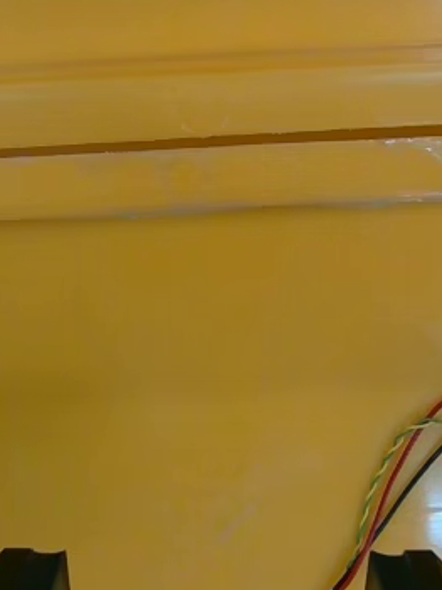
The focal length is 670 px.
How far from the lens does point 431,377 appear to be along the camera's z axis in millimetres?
251

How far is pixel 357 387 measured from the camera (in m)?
0.25

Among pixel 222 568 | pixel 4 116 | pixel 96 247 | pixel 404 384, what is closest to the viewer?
pixel 4 116

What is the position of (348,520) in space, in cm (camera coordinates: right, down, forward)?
(5.1, 8.9, 26.9)

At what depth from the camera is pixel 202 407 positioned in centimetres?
25.0

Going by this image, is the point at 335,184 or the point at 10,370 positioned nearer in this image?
the point at 335,184

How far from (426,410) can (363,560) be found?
70 mm

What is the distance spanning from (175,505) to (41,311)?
93mm

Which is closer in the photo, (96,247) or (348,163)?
(348,163)

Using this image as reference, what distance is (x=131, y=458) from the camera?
0.840ft

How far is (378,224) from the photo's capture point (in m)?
0.23

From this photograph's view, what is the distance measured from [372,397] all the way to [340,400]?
0.01m

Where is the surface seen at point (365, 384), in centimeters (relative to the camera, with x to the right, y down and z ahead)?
(5.4, 3.3, 25.0)

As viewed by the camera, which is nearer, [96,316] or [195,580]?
[96,316]

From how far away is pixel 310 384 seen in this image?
24.9cm

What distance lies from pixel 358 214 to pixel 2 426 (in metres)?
0.15

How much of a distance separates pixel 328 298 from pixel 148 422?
81 millimetres

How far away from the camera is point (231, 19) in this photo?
206mm

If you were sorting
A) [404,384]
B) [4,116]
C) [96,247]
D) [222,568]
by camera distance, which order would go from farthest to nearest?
[222,568] → [404,384] → [96,247] → [4,116]

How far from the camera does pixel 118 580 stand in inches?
10.78

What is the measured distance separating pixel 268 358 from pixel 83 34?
129 millimetres

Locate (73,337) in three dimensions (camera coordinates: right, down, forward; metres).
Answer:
(-0.053, 0.015, 0.239)

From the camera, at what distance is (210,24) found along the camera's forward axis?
0.677 feet
